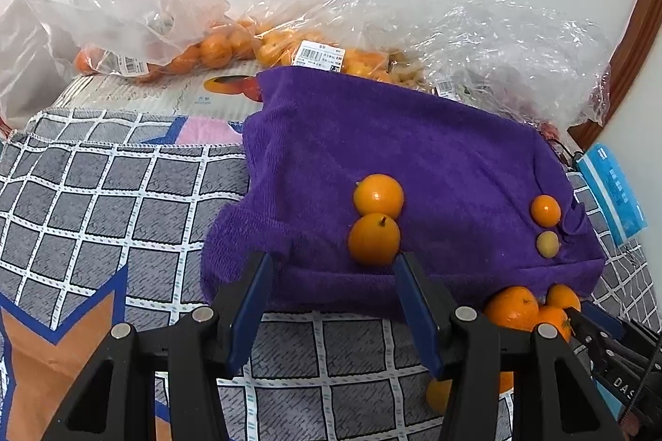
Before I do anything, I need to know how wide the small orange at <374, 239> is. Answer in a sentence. To grasp the small orange at <374, 239>, the gripper must open about 3.1 cm.
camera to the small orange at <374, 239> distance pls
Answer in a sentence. The camera's distance to the small orange at <374, 239> comes out to 16.2 cm.
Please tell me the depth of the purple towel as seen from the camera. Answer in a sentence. Seen from the camera, the purple towel lies at a depth of 27.5 cm.
